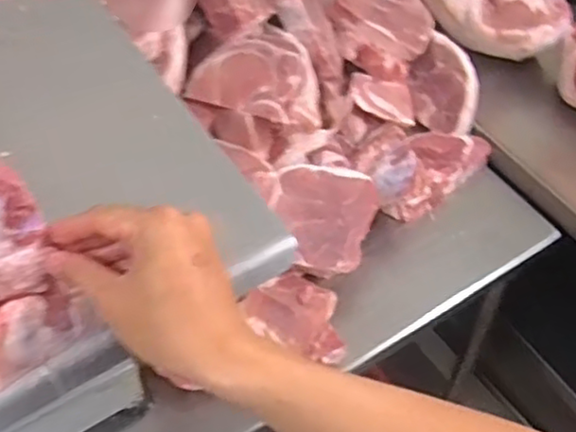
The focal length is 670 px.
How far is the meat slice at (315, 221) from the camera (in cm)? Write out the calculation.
Opposite edges: (264, 194), (378, 194)
Physical size ≈ 14.6 cm
Apparent size = 378 - 264 = 114 px
Depth = focal length · physical size / apparent size = 670 · 14.6 / 114 = 85.8 cm
